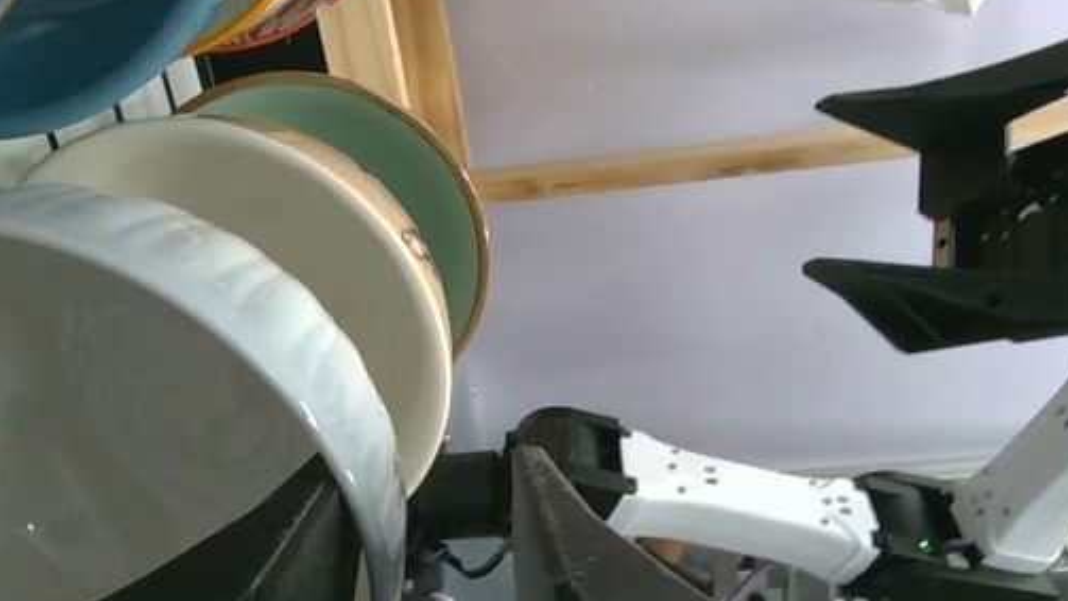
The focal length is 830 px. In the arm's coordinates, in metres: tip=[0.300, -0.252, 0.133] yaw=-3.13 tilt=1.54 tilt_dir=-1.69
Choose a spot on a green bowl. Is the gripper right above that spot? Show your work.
Green bowl: pixel (330, 109)
Going straight down, the gripper lands at: (2, 503)
Offset right in the picture: about 0.026 m
Offset up in the picture: about 0.131 m
Picture right, in the arm's axes = (cos(yaw), sin(yaw)) = (cos(-3.13), sin(-3.13)) = (-1.000, -0.012)
Picture up, in the arm's axes = (-sin(yaw), cos(yaw)) = (0.012, -1.000)
Move = offset right * picture right + offset up * picture up = 0.026 * (-1.000, -0.012) + 0.131 * (0.012, -1.000) = (-0.024, -0.131) m
Goal = tip + move = (0.300, -0.252) + (-0.024, -0.131) = (0.276, -0.383) m
Distance to move = sqrt((-0.024)^2 + (-0.131)^2) = 0.133 m
Lined up (within 0.02 m)? 0.133 >= 0.02, so no
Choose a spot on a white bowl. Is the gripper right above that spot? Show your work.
White bowl: pixel (272, 187)
Going straight down, the gripper lands at: (2, 503)
Offset right in the picture: about -0.014 m, after correcting for the viewing angle (in raw pixels, the point is right of the landing spot)
Offset up in the picture: about 0.060 m
Picture right, in the arm's axes = (cos(yaw), sin(yaw)) = (cos(-3.13), sin(-3.13)) = (-1.000, -0.012)
Picture up, in the arm's axes = (-sin(yaw), cos(yaw)) = (0.012, -1.000)
Move = offset right * picture right + offset up * picture up = -0.014 * (-1.000, -0.012) + 0.060 * (0.012, -1.000) = (0.015, -0.060) m
Goal = tip + move = (0.300, -0.252) + (0.015, -0.060) = (0.315, -0.312) m
Distance to move = sqrt(0.015^2 + (-0.060)^2) = 0.062 m
Lined up (within 0.02 m)? 0.062 >= 0.02, so no
